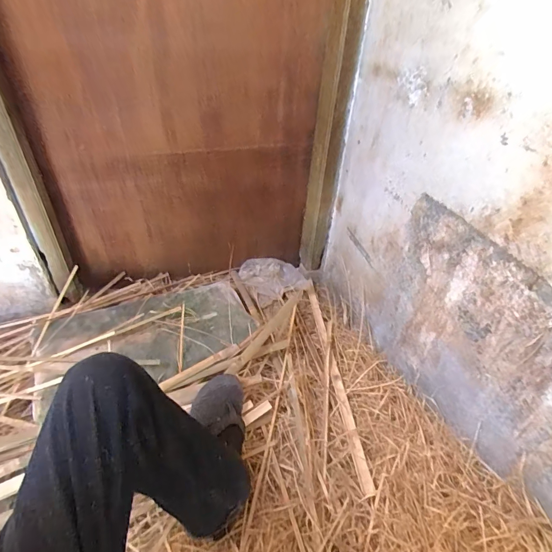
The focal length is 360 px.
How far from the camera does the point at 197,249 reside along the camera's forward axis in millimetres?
1537

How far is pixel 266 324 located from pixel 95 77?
0.883 meters

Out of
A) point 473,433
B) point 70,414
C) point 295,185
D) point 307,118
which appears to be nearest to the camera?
point 70,414

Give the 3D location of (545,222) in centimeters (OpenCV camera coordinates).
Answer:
(39.3, -7.8, 52.3)

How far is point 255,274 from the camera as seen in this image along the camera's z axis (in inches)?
54.20

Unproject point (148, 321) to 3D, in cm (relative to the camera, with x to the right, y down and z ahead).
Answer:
(-36.6, 13.1, 103.0)

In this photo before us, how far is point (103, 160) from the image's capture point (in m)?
1.018

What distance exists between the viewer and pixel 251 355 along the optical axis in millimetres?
977

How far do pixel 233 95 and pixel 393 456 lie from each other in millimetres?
1116

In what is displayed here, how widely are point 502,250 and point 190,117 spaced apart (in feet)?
3.262

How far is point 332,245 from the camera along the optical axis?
1.272m

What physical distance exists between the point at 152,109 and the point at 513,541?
1323 mm

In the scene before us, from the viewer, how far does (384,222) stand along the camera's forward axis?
0.957 metres

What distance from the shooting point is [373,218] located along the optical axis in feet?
3.311

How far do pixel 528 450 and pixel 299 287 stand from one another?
825 mm

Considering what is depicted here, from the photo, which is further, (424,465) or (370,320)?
(370,320)

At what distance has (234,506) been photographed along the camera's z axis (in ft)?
2.233

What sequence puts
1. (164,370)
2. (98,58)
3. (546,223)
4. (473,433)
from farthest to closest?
1. (98,58)
2. (164,370)
3. (473,433)
4. (546,223)

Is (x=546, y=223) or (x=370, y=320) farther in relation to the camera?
(x=370, y=320)

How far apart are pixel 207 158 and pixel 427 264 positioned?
2.340 feet

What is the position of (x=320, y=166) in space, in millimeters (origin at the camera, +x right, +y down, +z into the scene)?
(151, -370, 1216)

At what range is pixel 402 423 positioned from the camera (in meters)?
0.841

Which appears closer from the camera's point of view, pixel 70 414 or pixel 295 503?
pixel 70 414
